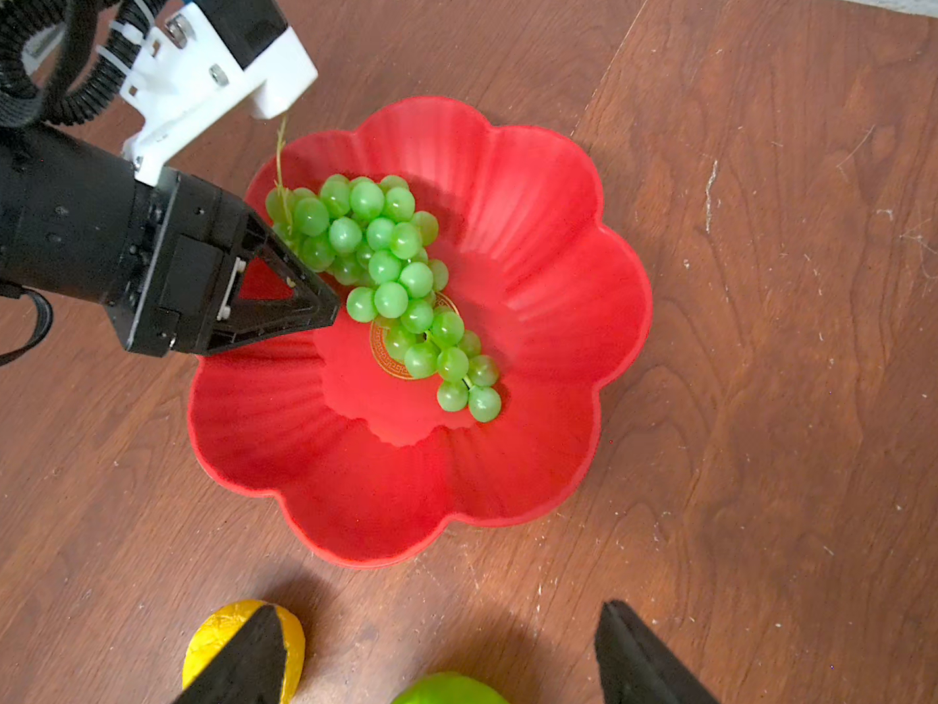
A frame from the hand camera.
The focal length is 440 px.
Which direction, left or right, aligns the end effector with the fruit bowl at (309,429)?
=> left
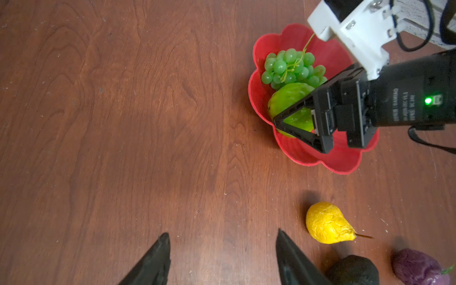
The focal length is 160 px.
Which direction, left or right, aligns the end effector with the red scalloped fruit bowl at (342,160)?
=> right
